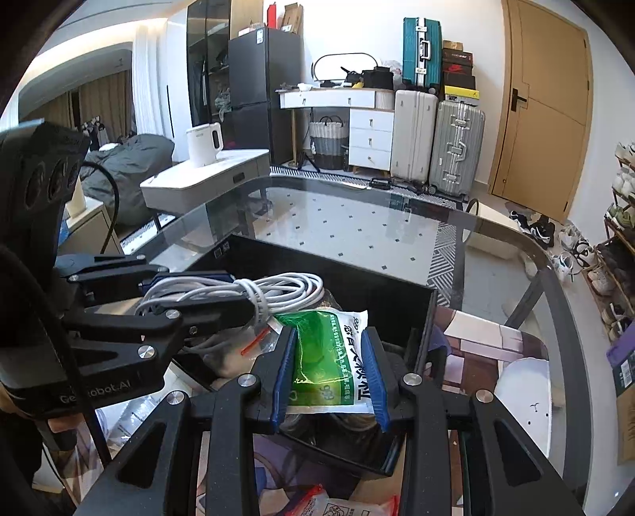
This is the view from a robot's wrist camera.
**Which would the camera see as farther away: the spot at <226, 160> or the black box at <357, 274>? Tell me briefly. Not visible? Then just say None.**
I think the spot at <226, 160>.

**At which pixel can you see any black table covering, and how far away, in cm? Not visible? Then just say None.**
None

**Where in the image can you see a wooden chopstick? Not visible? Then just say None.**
None

